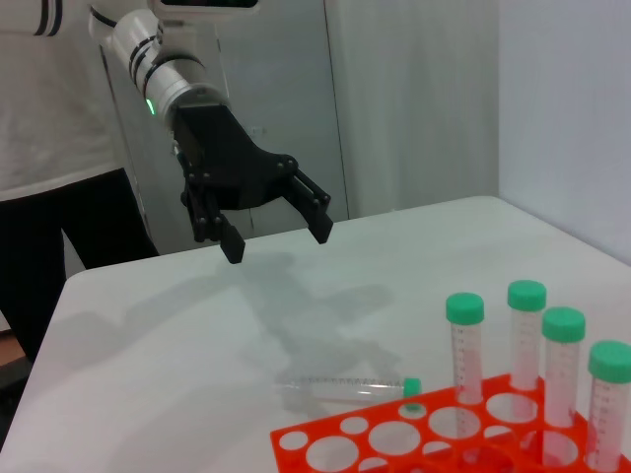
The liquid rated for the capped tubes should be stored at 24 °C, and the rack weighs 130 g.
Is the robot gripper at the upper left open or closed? Open
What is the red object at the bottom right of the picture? A rack with round holes
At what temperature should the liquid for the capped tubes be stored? 24 °C
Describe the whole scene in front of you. A robot arm with a black gripper reaches over a white table where a clear tube with a green cap lies on its side. Nearby, a red rack with round holes holds several upright tubes with green caps. Behind the table are pale grey and white panels, and a person in dark trousers is partly visible at the left.
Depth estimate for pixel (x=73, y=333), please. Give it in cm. It's roughly 67.2 cm from the lens.
